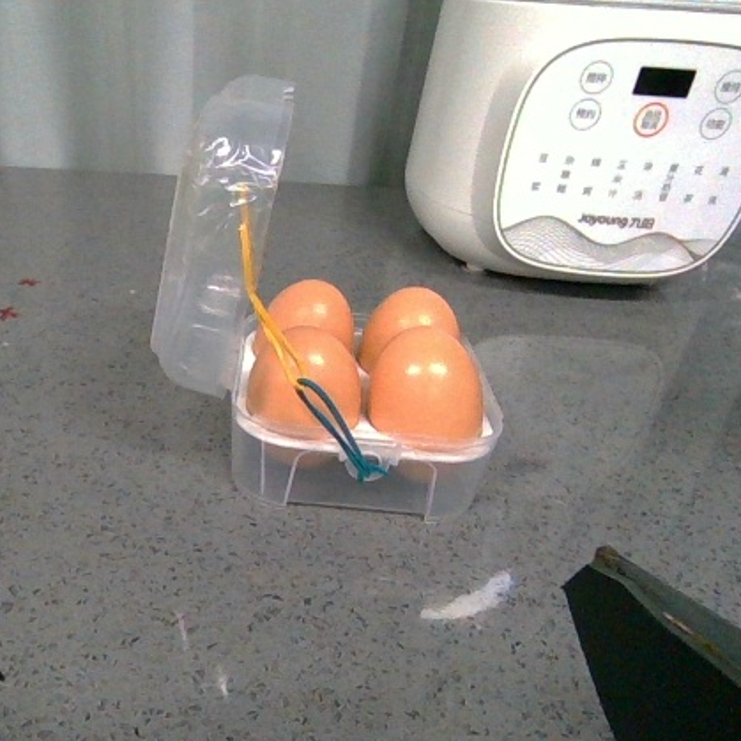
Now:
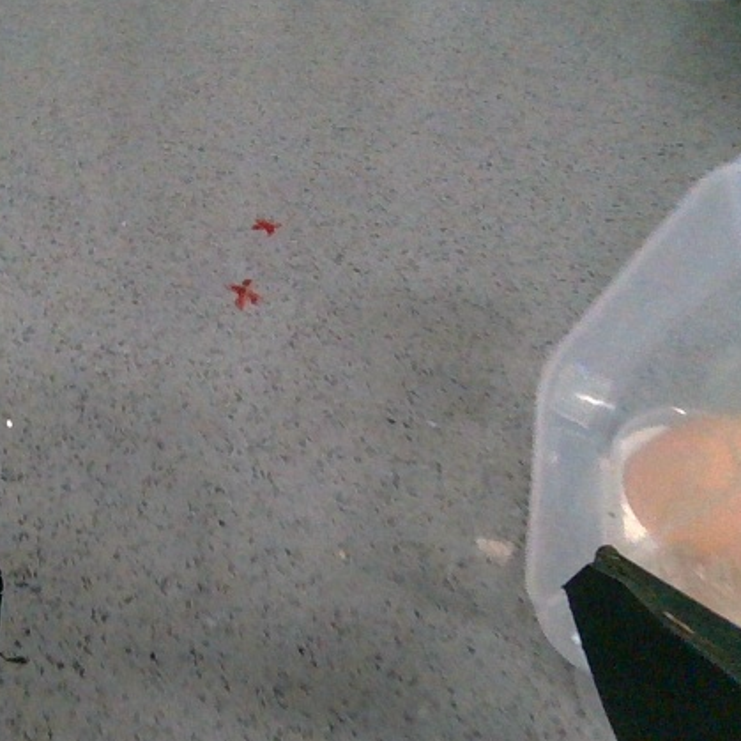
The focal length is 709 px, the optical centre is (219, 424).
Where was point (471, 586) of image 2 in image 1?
[156, 437]
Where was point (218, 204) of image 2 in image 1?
out of view
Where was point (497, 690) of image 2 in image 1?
[169, 482]
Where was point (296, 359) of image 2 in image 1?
[41, 342]
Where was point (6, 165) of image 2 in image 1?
out of view
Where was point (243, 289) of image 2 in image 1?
[6, 312]
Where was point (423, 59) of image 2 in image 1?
[160, 208]
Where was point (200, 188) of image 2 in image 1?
out of view
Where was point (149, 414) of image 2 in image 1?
out of view
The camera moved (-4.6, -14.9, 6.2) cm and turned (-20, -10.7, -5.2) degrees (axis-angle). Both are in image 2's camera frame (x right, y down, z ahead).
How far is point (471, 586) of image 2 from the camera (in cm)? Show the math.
Same point in image 1: (156, 437)
Lens distortion: small
Without the rotation = (156, 437) rotated by (20, 10.7, 5.2) degrees = (301, 180)
Shift in y = 180 − 586 = -406 px
Pixels from centre = 180 − 424 = -244 px
Depth = (focal length × move down − pixels from centre × move ahead) / shift = (709 × (-14.9) − (-244) × 6.2) / (-406) = (-10564.1 − (-1512.8)) / (-406) = -9051.3 / (-406) = 22.3 cm
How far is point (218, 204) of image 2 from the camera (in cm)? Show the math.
Same point in image 1: out of view, so can't triangulate
Depth by eye ≈ 34.2 cm
